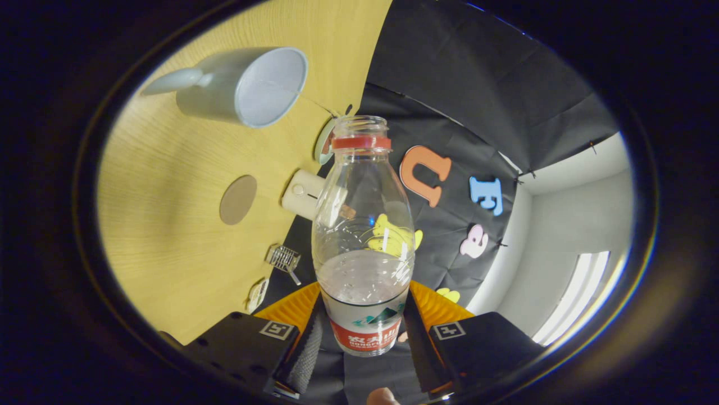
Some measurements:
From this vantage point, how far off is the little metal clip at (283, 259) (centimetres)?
53.0 centimetres
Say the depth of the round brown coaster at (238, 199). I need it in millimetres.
277 millimetres
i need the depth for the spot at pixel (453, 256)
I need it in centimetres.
102.3 centimetres
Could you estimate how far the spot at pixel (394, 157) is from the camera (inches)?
35.5 inches
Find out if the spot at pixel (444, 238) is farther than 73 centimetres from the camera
yes
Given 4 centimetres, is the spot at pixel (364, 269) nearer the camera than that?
no
